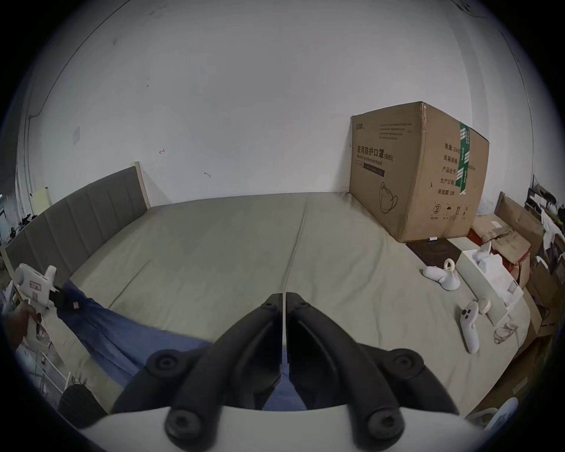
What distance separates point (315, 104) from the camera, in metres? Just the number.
0.802
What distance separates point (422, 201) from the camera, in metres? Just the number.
0.443
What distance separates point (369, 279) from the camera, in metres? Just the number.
0.386
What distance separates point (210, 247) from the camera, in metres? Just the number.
0.548
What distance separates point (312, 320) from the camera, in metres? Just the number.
0.073
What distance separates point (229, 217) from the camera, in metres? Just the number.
0.759
